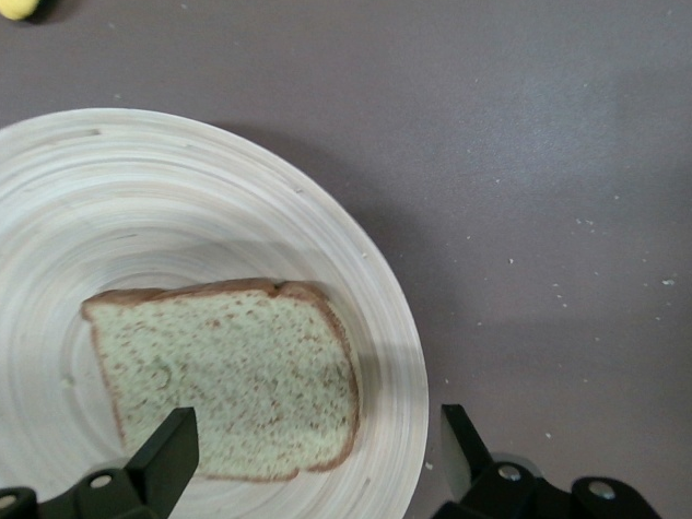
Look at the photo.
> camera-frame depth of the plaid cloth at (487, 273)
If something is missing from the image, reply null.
null
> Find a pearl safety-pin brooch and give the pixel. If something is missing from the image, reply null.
null
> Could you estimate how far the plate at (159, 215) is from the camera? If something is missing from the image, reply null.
21.7 cm.
